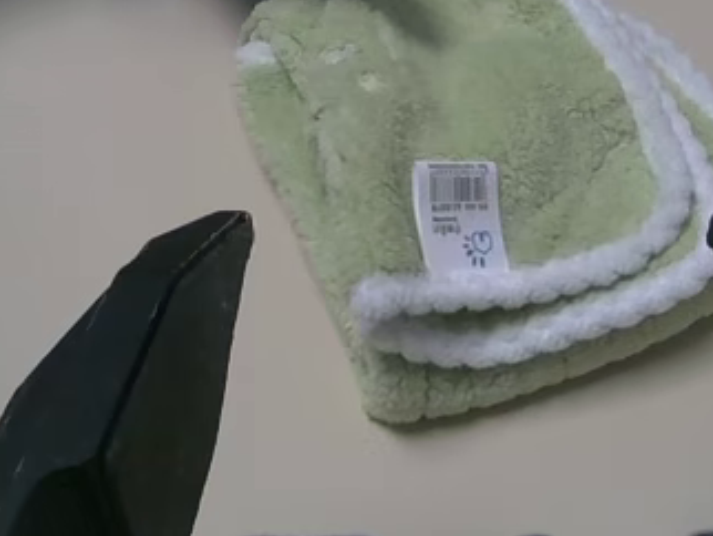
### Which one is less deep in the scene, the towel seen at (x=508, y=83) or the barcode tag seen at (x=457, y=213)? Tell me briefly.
The barcode tag, by the look of it.

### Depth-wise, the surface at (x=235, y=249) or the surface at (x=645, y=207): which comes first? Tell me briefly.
That would be the surface at (x=235, y=249).

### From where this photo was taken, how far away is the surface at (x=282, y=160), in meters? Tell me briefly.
That's 0.282 m.

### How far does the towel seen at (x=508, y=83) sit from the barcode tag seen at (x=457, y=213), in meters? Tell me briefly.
Close to 0.063 m.

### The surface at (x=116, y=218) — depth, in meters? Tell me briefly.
Its depth is about 0.275 m.

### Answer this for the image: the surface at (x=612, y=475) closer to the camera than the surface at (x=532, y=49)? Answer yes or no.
Yes

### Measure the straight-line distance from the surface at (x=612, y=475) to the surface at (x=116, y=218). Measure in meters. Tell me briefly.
Around 0.162 m, point to point.

